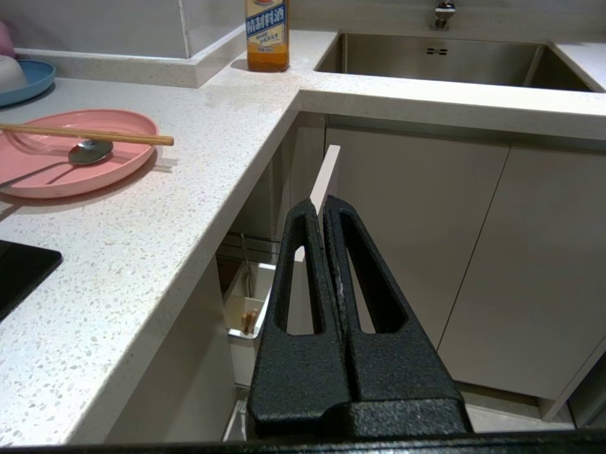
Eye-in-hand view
- the spot at pixel (x=21, y=321) z distance from camera: 291 millimetres
- nearer to lens (the spot at pixel (x=351, y=183) / the spot at pixel (x=339, y=55)): the spot at pixel (x=351, y=183)
- deeper object, the spot at pixel (x=70, y=86) vs the spot at pixel (x=500, y=280): the spot at pixel (x=500, y=280)
- the spot at pixel (x=500, y=280) / the spot at pixel (x=21, y=321) distance: 859 millimetres
- spatial distance the spot at pixel (x=339, y=55) to the spot at pixel (x=178, y=415): 934 millimetres
- excess range of the spot at pixel (x=182, y=114) relative to the spot at pixel (x=178, y=415): 158 millimetres
